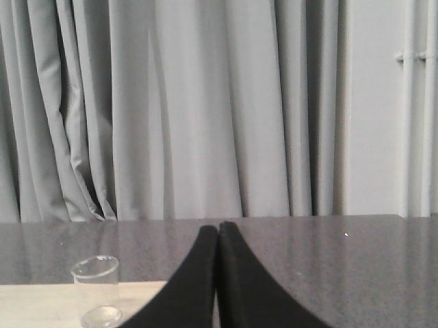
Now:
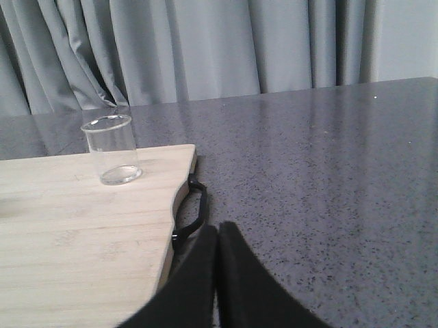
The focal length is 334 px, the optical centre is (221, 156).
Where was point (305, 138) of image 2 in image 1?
[280, 279]
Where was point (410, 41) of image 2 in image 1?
[375, 182]
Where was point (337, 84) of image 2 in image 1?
[312, 213]
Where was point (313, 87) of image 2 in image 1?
[290, 215]
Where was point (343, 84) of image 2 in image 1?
[318, 214]
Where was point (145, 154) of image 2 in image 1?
[127, 290]
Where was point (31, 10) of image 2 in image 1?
[41, 131]
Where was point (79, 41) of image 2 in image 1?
[79, 160]
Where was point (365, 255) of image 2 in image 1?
out of view
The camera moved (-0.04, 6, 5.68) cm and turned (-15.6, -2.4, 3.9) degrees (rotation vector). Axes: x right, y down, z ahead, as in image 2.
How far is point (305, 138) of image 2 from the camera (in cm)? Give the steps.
Match in image 1: (280, 279)
Lens distortion: small
Without the rotation = (280, 279) rotated by (15.6, 2.4, -3.9) degrees = (296, 179)
Shift in y = 179 − 138 = 41 px
Pixels from centre = 179 − 156 = 23 px
Depth = (focal length × move down − pixels from centre × move ahead) ÷ shift = (334 × 6 − 23 × 5.68) ÷ 41 = (2004 − 130.64) ÷ 41 = 1873.36 ÷ 41 = 45.7 cm
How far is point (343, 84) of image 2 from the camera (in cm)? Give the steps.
Match in image 1: (318, 214)
Lens distortion: small
Without the rotation = (318, 214) rotated by (15.6, 2.4, -3.9) degrees = (333, 115)
Shift in y = 115 − 84 = 31 px
Pixels from centre = 115 − 156 = -41 px
Depth = (focal length × move down − pixels from centre × move ahead) ÷ shift = (334 × 6 − (-41) × 5.68) ÷ 31 = (2004 − (-232.88)) ÷ 31 = 2236.88 ÷ 31 = 72.2 cm
